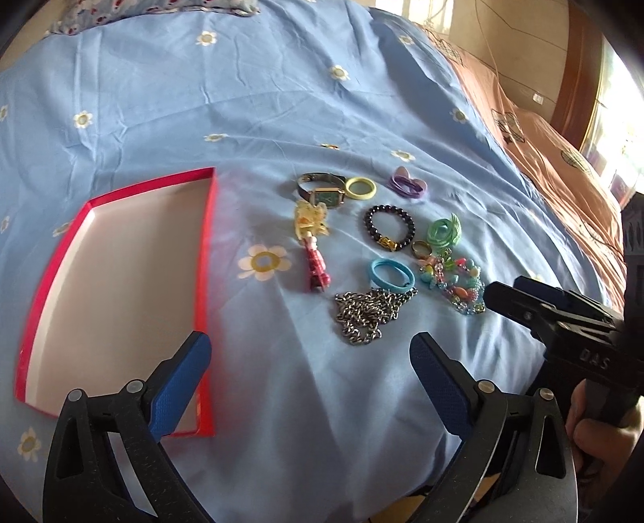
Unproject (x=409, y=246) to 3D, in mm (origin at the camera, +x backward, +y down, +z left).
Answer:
(-241, -19, -102)

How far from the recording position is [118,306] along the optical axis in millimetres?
174

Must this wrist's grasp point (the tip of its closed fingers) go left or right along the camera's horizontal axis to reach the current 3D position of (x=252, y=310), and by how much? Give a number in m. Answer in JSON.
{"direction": "left", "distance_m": 0.043}

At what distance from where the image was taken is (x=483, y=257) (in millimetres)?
225

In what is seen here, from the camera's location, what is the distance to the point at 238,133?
39.6 centimetres

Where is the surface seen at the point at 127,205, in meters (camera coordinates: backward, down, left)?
(-0.266, -0.081, 0.250)

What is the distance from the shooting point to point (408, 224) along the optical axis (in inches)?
10.25

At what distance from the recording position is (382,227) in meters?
0.257

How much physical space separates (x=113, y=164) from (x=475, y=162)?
0.773 m

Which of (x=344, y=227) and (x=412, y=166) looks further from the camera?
(x=412, y=166)

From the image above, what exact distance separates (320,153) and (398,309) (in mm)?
258

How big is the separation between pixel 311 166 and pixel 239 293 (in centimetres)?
21.2

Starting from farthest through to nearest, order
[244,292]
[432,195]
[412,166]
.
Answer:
1. [412,166]
2. [432,195]
3. [244,292]

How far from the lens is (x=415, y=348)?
10.2 centimetres

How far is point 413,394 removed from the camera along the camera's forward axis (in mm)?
137

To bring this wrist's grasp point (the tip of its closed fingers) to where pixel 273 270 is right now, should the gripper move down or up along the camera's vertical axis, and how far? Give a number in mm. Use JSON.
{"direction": "up", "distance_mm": 29}

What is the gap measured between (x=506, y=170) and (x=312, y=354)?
0.622m

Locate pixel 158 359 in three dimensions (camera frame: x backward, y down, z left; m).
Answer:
(-0.147, 0.069, 0.110)

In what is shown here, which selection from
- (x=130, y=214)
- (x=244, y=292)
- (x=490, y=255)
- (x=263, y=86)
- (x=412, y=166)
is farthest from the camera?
(x=263, y=86)

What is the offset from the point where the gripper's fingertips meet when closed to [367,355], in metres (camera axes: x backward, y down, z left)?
(-0.027, 0.027, -0.039)

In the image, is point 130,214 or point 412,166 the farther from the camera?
point 412,166

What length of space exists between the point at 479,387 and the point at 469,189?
0.361m

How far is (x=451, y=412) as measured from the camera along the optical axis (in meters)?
0.065

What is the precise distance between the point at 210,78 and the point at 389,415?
618 millimetres

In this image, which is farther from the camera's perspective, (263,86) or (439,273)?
(263,86)

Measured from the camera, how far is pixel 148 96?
0.348 metres

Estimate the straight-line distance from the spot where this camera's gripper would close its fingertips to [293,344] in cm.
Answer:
3.6
